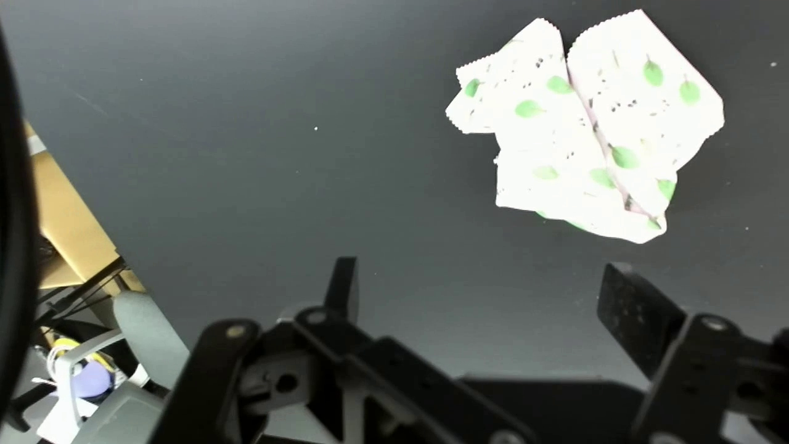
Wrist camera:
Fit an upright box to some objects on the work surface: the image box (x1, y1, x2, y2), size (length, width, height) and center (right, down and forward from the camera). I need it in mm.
white leaf-print cloth: [446, 10, 724, 244]; [152, 133, 74]; [117, -59, 291] mm

